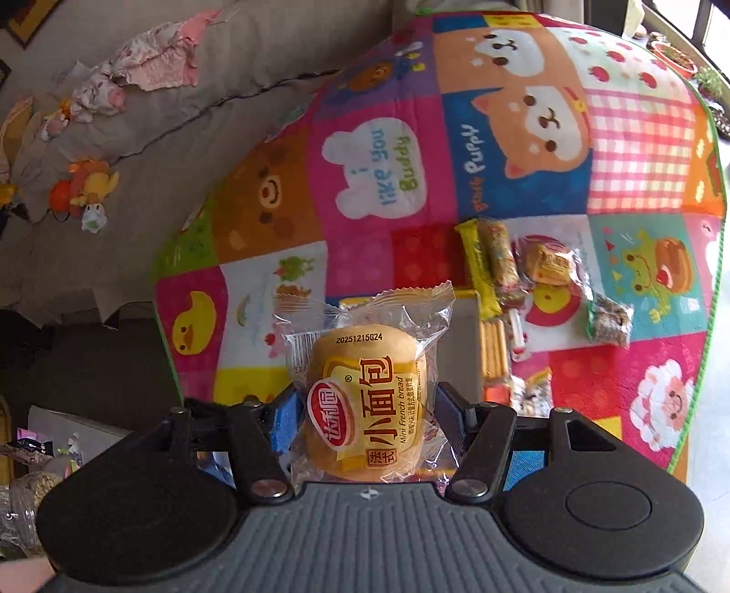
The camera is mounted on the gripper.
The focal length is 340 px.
(1) What's the camera depth reading for the spot at (315,254)? (in cm)
Solution: 50.8
(2) What's the camera depth reading for the spot at (242,168)? (in cm)
Solution: 50.6
(3) What's the camera depth reading for the spot at (536,345)? (in cm)
Solution: 39.2
(4) What's the camera depth reading for the spot at (605,209)? (in cm)
Solution: 39.8
